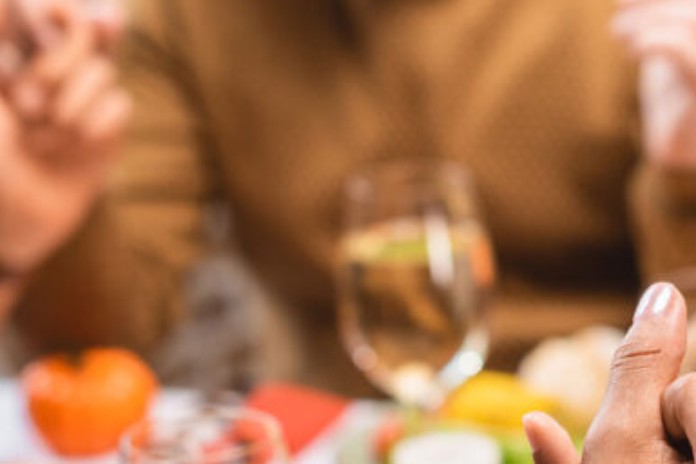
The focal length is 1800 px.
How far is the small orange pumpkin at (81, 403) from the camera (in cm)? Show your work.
Endpoints: (22, 389), (158, 389)
Real size ≈ 12.1 cm
Size in pixels = 158 - 22 = 136 px
Depth = focal length * real size / size in pixels = 1800 * 12.1 / 136 = 160.1 cm
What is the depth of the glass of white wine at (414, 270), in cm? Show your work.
Endpoints: (417, 160), (417, 409)
Real size ≈ 19.8 cm
Size in pixels = 409 - 160 = 249 px
Depth = focal length * real size / size in pixels = 1800 * 19.8 / 249 = 143.1 cm
